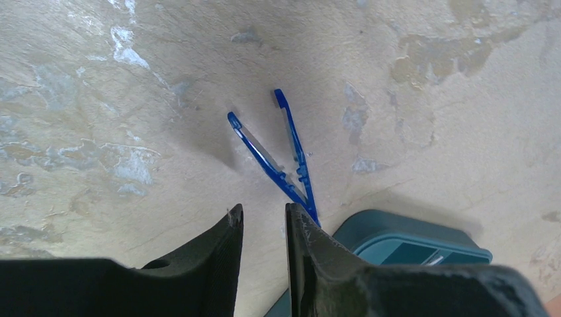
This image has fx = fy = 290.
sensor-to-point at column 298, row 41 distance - 12.6 centimetres
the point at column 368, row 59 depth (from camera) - 13.9 centimetres
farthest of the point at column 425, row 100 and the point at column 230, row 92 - the point at column 425, row 100
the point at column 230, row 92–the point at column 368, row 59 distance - 6.9 centimetres
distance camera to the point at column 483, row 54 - 15.2 centimetres
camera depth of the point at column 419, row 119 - 16.9 centimetres
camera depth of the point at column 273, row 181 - 17.4 centimetres
